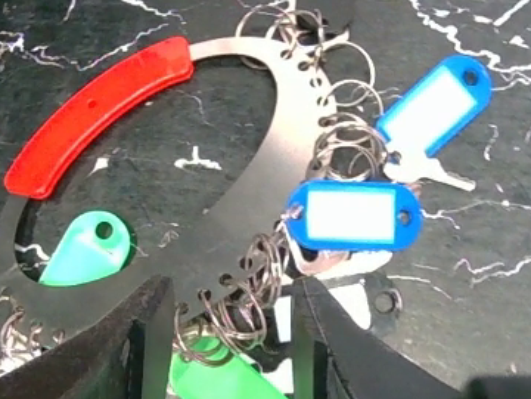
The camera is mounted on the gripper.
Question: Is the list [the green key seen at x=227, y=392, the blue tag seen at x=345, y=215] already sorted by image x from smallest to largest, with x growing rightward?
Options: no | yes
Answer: yes

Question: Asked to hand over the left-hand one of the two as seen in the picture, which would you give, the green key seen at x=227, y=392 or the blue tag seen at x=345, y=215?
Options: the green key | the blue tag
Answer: the green key

